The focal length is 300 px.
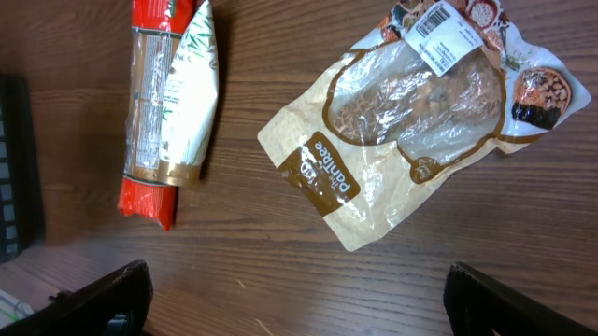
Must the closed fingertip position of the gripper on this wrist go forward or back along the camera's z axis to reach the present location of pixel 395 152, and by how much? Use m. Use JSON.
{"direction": "forward", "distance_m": 0.156}

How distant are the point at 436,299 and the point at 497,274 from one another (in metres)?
0.05

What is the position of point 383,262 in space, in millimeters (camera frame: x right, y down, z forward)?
(83, 92, 288)

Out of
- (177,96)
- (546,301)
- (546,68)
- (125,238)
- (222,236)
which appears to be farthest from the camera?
(125,238)

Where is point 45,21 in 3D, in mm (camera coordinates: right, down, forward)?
(-437, -252, 523)

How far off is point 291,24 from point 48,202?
1.826 ft

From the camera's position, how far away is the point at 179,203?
403 mm

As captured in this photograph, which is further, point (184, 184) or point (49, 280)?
point (49, 280)

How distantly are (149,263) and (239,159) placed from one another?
8.91 inches

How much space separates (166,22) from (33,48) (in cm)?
38.1

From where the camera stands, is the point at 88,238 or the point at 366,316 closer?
the point at 366,316

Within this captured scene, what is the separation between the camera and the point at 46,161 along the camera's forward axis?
550mm

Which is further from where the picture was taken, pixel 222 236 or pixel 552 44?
pixel 222 236

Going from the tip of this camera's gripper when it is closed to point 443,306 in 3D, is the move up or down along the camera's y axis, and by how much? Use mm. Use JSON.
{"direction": "down", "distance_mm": 90}

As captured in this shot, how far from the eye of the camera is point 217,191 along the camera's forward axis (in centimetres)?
37.3

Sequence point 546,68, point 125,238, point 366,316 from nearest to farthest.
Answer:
point 546,68 < point 366,316 < point 125,238

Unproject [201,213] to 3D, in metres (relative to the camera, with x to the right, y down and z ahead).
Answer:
(-0.121, 0.060, 0.387)

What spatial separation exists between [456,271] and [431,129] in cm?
17.4

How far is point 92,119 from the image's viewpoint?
479 mm

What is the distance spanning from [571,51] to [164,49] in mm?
384

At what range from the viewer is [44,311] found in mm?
63

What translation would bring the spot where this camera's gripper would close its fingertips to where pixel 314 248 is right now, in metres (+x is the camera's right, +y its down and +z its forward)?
(0.019, 0.052, 0.225)

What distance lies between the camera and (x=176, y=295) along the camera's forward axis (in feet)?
1.37

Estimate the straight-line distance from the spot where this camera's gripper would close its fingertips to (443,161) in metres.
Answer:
0.19

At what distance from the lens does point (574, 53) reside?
21.8cm

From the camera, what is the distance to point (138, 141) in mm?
371

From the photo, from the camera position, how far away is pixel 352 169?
10.53 inches
